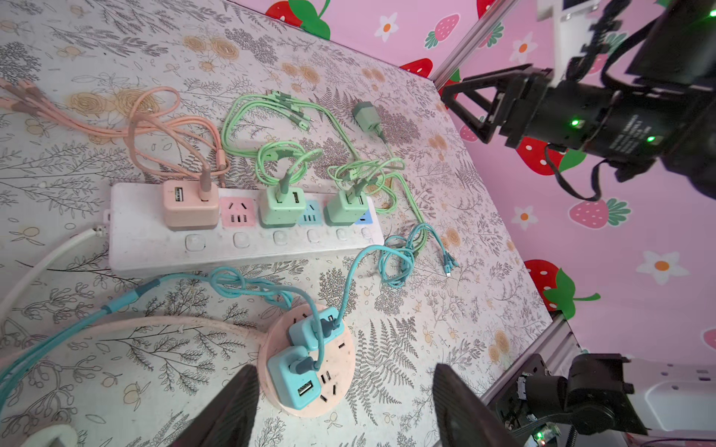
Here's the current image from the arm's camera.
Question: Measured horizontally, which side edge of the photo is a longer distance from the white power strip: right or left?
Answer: Right.

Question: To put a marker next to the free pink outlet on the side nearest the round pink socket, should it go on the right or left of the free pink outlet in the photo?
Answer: Right.

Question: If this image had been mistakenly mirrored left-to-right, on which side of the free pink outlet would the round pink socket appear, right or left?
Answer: Left.

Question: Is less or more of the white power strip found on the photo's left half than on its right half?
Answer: More.

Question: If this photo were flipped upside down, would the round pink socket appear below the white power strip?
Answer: No.

